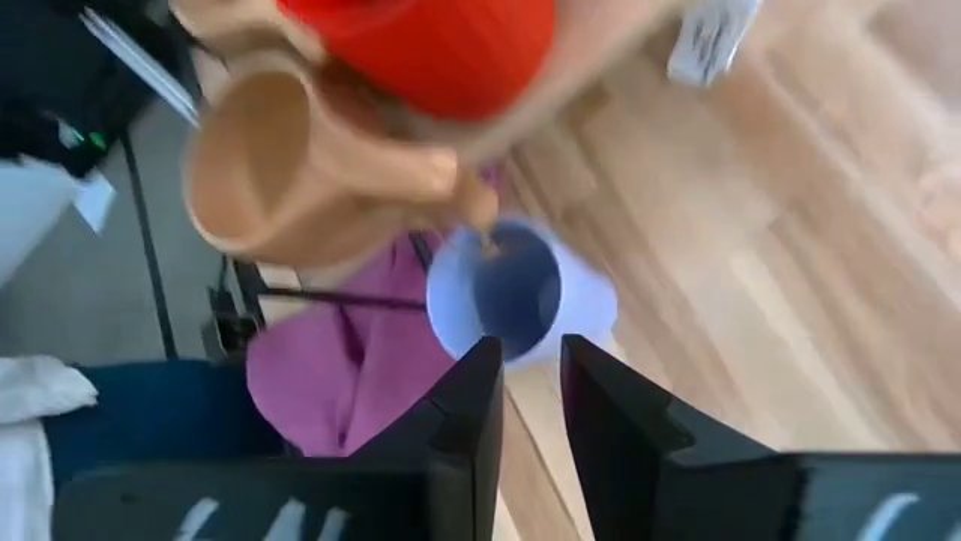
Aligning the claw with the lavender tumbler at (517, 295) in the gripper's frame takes 0.2 inches right and 2.4 inches down.
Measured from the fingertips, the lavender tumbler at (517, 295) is 7.3 inches away.
